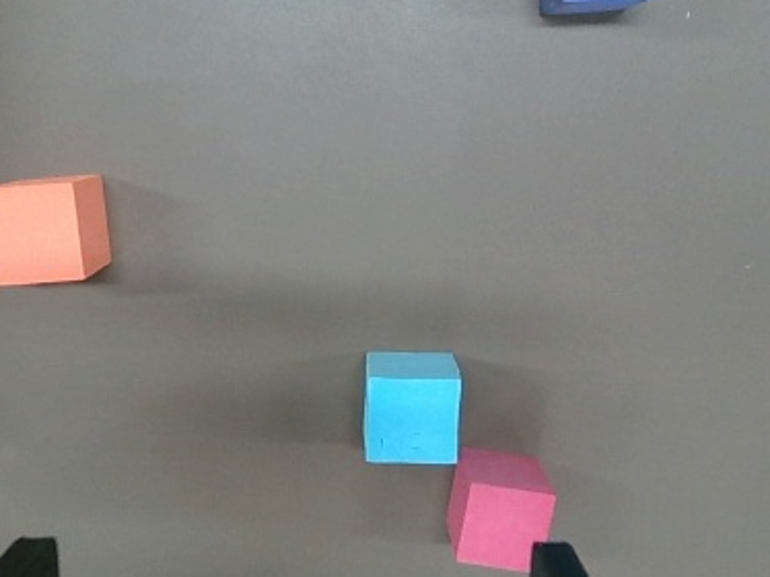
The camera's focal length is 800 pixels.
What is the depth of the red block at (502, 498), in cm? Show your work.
Actual size ≈ 7.6 cm
Opposite edges: (492, 565), (509, 455)
Apparent size = √((509 - 492)² + (565 - 455)²) = 111 px
Distance from the camera = focal length × actual size / apparent size = 800 × 7.6 / 111 = 54.8 cm
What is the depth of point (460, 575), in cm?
60.5
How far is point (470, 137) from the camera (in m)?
0.545
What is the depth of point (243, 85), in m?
0.539
